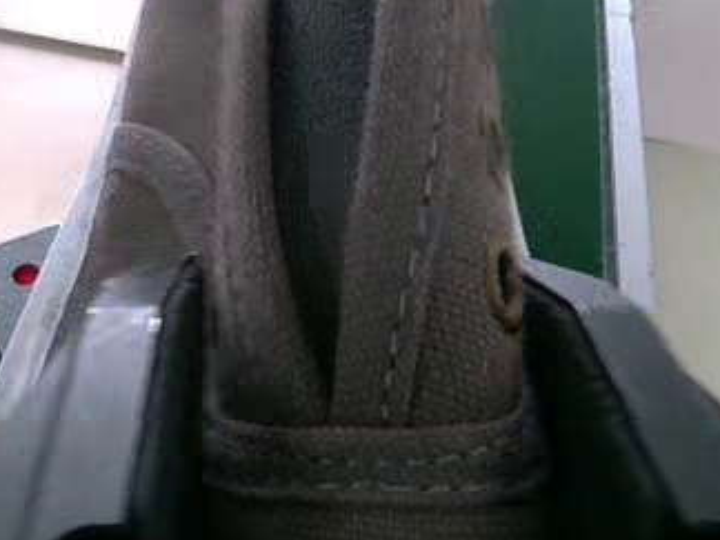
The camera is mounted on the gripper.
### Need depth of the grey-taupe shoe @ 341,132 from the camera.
8.3 cm

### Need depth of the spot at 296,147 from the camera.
8.4 cm

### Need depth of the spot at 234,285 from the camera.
8.0 cm

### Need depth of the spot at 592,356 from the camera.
7.3 cm

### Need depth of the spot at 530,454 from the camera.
7.6 cm

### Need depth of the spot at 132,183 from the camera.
10.8 cm

